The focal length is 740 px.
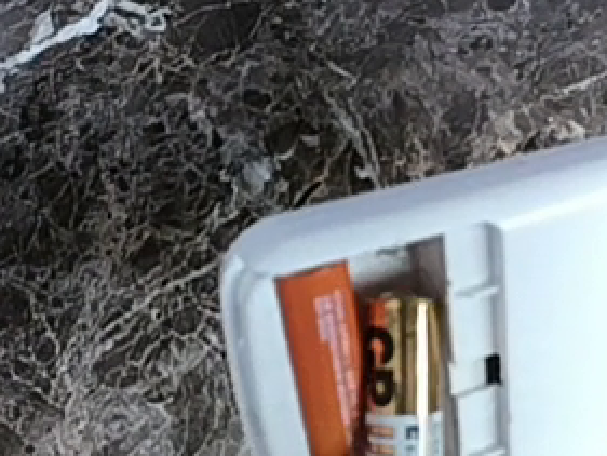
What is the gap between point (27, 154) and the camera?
246 mm

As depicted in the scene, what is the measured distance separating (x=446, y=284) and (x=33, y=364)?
0.598ft

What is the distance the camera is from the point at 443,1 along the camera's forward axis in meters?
0.294

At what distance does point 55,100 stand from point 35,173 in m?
0.027

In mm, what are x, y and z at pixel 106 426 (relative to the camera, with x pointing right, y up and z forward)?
(-66, -66, 236)

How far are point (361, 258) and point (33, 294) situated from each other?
17.8 cm

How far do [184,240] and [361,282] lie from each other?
0.552 ft

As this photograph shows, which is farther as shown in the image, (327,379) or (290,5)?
(290,5)

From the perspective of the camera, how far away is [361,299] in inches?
3.65

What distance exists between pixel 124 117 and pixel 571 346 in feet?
0.639

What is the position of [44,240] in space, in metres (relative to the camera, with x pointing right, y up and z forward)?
(-0.088, -0.005, 0.242)

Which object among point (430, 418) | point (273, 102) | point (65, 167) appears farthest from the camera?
point (273, 102)

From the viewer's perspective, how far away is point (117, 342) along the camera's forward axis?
242 mm

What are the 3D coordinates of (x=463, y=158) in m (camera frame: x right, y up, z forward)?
(0.062, 0.027, 0.283)

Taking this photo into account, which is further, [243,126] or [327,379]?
[243,126]

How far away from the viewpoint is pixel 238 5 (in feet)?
0.898

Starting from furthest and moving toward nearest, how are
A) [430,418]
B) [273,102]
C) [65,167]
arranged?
1. [273,102]
2. [65,167]
3. [430,418]

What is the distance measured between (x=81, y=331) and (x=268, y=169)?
0.087 meters

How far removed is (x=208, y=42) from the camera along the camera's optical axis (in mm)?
268

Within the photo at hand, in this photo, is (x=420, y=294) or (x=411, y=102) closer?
(x=420, y=294)

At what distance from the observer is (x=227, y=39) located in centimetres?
27.0

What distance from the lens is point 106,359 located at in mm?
240

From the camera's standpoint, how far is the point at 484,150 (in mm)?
286
